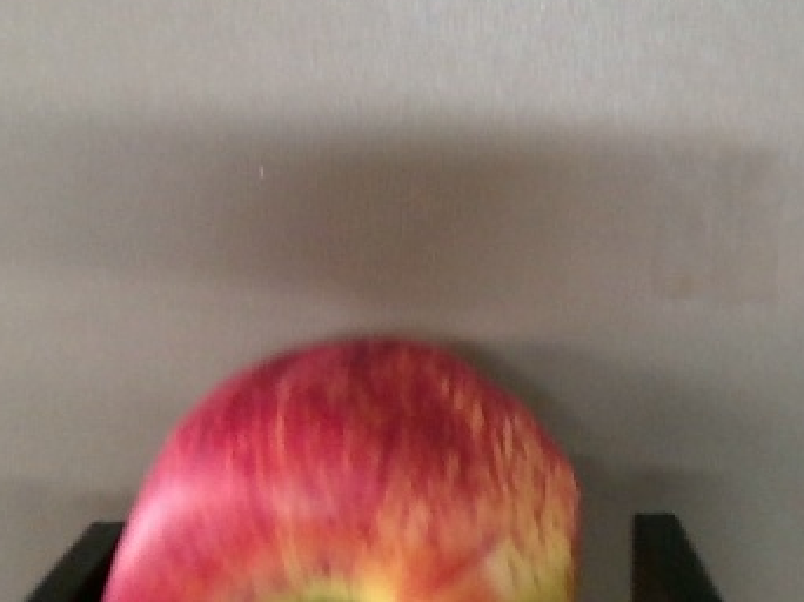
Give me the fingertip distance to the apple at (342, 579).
54 mm
